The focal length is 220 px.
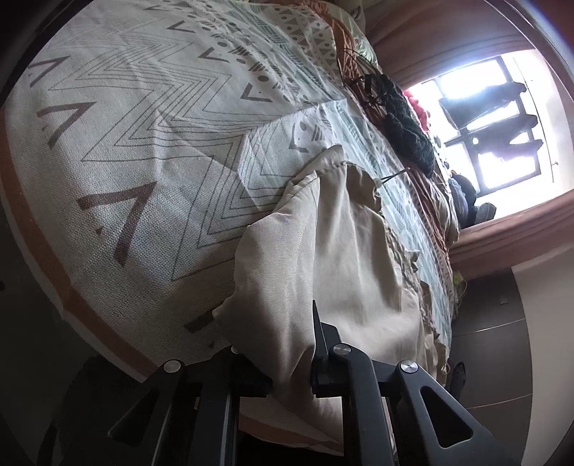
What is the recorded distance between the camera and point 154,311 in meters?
0.09

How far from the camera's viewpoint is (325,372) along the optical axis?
72 mm

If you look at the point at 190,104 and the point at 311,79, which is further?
the point at 311,79

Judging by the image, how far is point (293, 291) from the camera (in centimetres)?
8.9

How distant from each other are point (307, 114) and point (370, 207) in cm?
16.1

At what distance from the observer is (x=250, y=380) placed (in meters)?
0.07

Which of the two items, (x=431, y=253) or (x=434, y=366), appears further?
(x=431, y=253)

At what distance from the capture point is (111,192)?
0.08 meters

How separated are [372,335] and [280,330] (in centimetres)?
16.6

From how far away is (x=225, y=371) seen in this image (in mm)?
67

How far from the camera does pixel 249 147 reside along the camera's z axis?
161 mm

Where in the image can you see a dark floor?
(494, 358)

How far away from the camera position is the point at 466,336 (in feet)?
4.56

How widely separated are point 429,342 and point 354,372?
0.43 m

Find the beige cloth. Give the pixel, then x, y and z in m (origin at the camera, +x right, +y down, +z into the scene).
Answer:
[323,251], at (0.029, 0.002, 0.183)

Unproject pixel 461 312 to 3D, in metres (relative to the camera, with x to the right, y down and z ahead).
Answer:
(1.678, 0.615, 1.583)

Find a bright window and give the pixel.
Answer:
(492, 121)

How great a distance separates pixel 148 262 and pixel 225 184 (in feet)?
0.23

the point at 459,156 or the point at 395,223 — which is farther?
the point at 459,156

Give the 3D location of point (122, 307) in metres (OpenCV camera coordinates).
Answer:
(-0.076, 0.027, 0.078)
